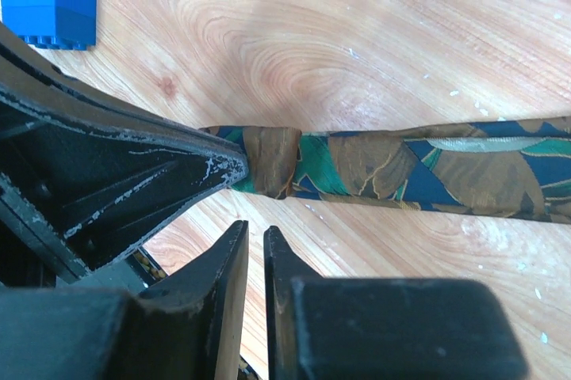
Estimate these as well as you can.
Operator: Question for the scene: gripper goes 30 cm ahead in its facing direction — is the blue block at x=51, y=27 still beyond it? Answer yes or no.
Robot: No
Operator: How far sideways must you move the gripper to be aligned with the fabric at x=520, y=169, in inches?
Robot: Right 4.3 in
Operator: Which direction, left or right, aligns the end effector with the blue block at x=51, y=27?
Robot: Left
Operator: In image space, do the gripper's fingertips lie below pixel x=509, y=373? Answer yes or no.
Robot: No
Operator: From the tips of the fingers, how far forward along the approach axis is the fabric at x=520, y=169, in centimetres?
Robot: 1.4 cm
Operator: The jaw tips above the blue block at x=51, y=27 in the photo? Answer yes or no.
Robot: No
